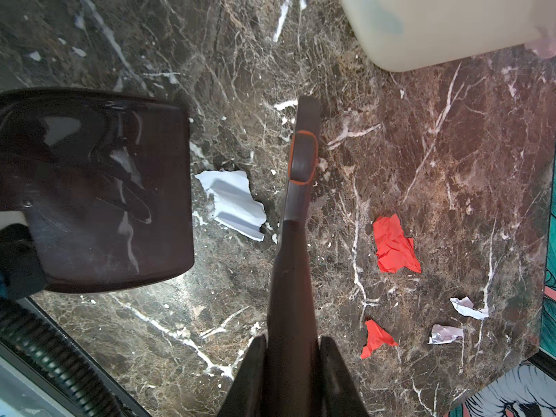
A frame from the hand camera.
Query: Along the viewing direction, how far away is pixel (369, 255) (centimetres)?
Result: 32.7 cm from the camera.
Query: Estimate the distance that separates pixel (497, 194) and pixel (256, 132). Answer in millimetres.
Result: It's about 385 mm.
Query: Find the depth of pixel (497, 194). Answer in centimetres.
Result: 35.0 cm or so.
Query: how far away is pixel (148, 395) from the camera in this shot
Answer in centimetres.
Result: I'd say 30.7 cm.
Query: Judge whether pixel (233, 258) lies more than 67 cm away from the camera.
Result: no
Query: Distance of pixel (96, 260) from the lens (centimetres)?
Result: Close to 22.8 cm.
